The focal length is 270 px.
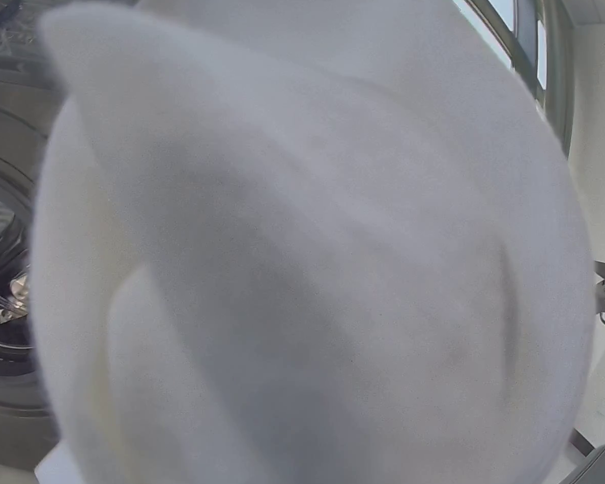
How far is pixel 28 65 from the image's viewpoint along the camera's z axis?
0.131 m

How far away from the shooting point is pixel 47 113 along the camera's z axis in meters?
0.161

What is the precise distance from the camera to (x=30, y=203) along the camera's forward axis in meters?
0.181

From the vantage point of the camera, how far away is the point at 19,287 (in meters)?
0.329

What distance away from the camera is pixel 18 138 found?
0.505ft

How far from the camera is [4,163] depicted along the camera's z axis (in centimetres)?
15.4

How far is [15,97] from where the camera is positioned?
137 mm

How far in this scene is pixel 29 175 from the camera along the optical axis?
0.568 ft

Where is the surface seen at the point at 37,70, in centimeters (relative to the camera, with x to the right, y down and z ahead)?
(-23.1, -16.6, 13.9)

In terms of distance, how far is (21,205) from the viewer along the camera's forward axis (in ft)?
0.573
